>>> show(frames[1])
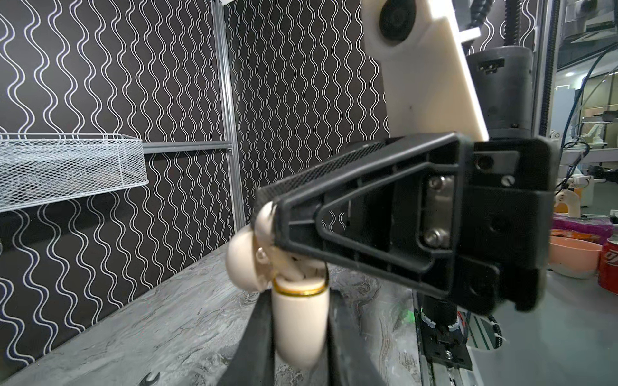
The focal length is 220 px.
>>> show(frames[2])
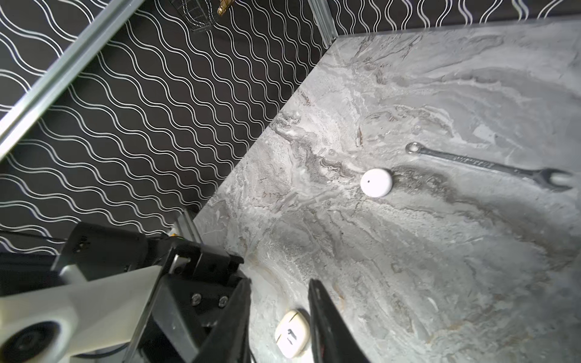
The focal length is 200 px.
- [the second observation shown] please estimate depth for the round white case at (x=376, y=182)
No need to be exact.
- 339 millimetres
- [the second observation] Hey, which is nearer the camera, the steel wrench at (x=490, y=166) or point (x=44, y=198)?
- the steel wrench at (x=490, y=166)
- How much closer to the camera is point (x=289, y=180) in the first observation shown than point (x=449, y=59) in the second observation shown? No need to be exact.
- 313 millimetres
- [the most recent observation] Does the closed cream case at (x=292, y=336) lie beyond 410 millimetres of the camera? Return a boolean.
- false
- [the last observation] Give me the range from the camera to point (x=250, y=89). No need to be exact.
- 624 millimetres
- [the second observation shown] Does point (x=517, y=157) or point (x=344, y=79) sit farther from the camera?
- point (x=344, y=79)
